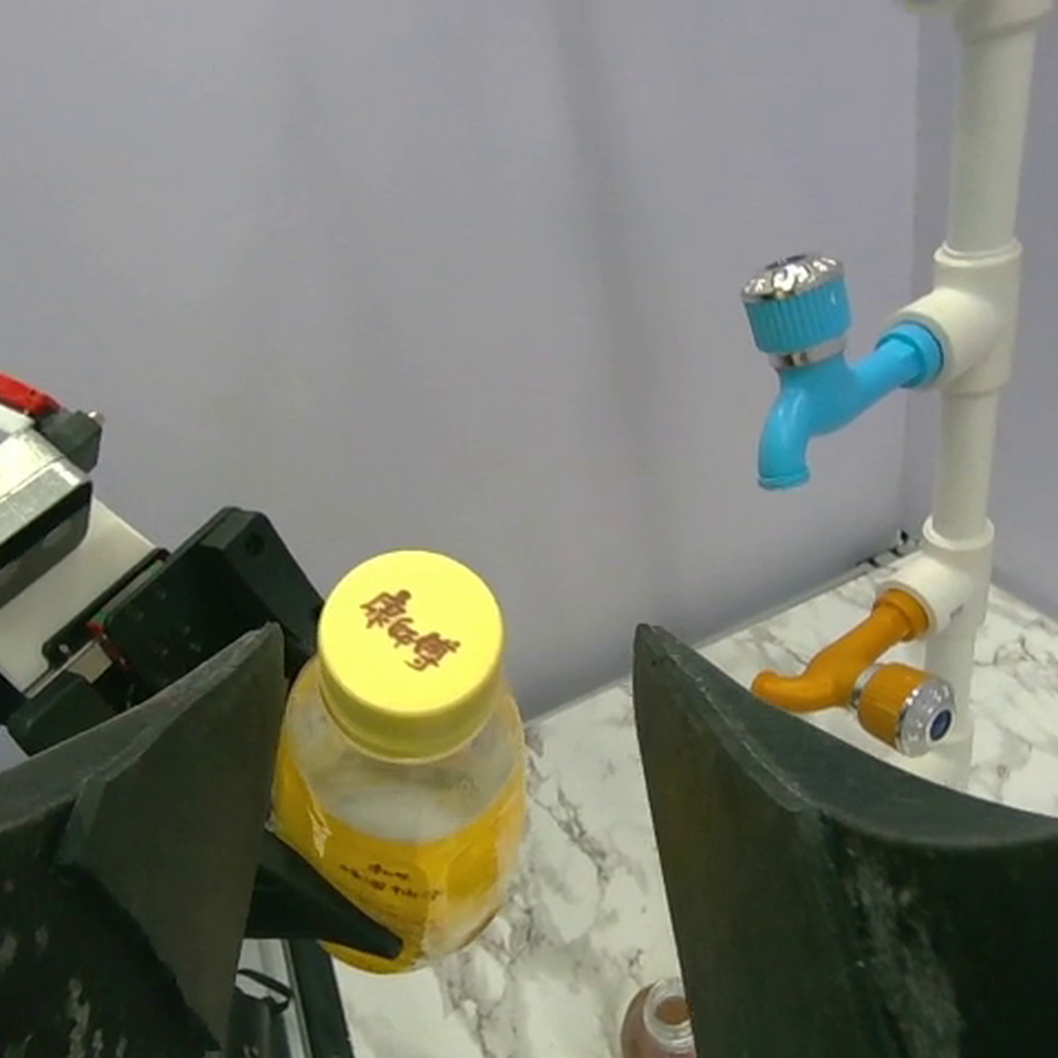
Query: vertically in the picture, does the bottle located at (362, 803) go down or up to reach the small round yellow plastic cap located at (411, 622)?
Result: up
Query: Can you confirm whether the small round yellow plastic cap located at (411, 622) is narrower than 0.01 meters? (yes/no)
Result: no
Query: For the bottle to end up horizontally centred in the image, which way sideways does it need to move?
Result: right
